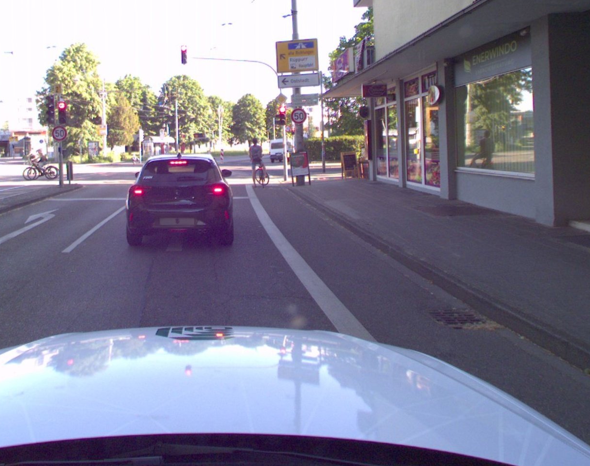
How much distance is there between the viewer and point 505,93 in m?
10.4

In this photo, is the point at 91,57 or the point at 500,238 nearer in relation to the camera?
the point at 500,238

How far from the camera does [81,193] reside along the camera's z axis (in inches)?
591

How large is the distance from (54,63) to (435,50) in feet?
176

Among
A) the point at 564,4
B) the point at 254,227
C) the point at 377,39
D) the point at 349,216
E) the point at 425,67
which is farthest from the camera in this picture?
the point at 377,39

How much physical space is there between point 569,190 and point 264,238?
460 centimetres

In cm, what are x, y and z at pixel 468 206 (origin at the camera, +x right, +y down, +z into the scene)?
(328, -60, 1043)

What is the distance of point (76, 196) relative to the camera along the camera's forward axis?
13978 mm

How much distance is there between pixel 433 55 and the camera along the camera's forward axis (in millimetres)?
10651

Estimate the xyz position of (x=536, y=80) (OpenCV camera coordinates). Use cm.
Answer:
(366, -241, 812)

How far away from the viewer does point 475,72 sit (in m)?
10.1

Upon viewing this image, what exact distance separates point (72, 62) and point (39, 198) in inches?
1811

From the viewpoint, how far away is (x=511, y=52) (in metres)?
8.96

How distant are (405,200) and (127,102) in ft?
185

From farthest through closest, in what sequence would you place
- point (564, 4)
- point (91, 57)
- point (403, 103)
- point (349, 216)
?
point (91, 57) > point (403, 103) > point (349, 216) > point (564, 4)

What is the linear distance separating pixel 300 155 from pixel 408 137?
81.9 ft

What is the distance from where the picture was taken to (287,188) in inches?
674

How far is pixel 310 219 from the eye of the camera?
10092 mm

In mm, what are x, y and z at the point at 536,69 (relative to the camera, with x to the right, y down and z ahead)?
(3655, -2573, 8043)

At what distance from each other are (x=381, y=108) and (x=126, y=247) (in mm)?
12685

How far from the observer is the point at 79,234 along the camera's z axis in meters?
7.82

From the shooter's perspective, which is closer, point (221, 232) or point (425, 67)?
point (221, 232)
